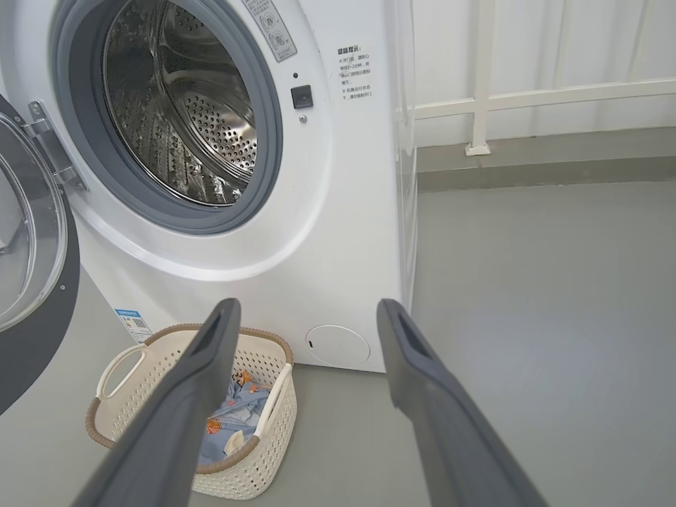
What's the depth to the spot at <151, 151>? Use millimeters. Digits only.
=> 529
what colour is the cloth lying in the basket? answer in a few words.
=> mostly light blue
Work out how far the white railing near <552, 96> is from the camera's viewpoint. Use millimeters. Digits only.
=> 971
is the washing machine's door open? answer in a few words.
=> yes, it's wide open
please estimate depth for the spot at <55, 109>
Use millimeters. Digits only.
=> 416
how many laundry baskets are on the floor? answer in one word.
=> one
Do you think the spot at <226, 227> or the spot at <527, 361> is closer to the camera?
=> spot at <226, 227>
